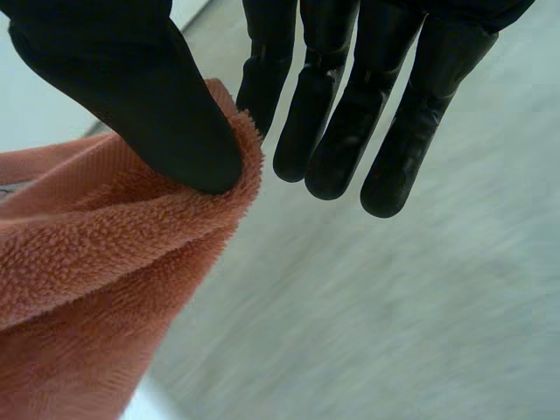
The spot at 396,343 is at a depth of 22.4 in.
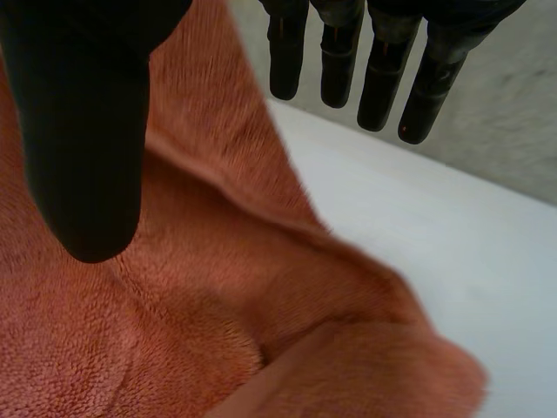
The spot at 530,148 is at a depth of 19.9 in.
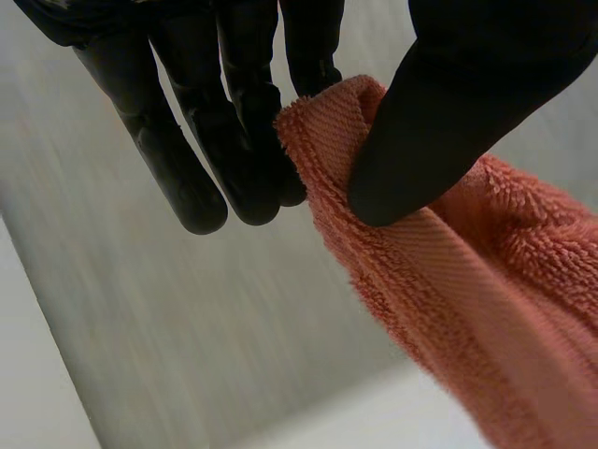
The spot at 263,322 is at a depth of 24.6 in.
